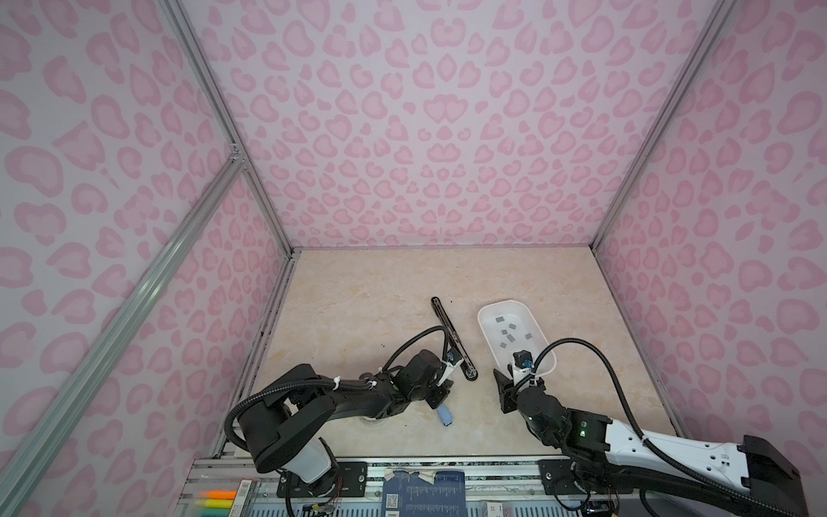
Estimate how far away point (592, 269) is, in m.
1.171
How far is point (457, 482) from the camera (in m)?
0.725
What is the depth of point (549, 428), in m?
0.603
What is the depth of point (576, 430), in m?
0.594
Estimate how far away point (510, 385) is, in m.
0.719
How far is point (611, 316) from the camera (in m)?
1.036
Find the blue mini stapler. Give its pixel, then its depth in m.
(446, 416), 0.813 m
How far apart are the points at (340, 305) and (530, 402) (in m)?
0.687
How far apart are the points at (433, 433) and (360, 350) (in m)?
0.319
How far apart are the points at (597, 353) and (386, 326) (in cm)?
60.2
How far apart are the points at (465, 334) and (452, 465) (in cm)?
35.9
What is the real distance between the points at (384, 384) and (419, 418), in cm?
25.6
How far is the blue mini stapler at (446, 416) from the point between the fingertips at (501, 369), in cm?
18.5
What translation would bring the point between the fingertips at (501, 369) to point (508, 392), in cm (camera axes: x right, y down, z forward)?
-0.9, 1.9, -10.7
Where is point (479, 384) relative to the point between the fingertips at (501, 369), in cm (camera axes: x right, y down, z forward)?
-4.0, 6.9, 8.7
